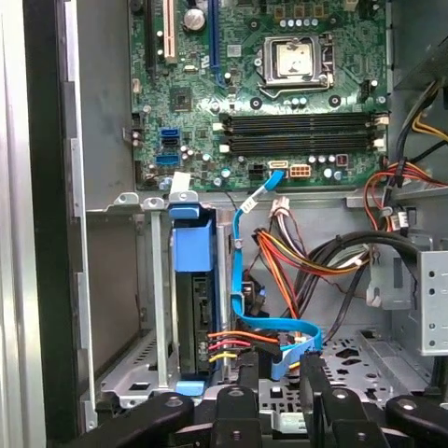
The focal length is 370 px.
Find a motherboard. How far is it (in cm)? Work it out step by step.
Position in the image: (251, 88)
Opposite edges: (132, 95), (386, 95)
Size in pixels = 386 - 132 = 254 px
Real size: about 24.7 cm
Distance from the camera = focal length * real size / size in pixels = 370 * 24.7 / 254 = 36.0 cm
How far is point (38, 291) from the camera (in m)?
0.208
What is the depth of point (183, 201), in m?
0.217
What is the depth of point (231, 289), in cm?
28.8
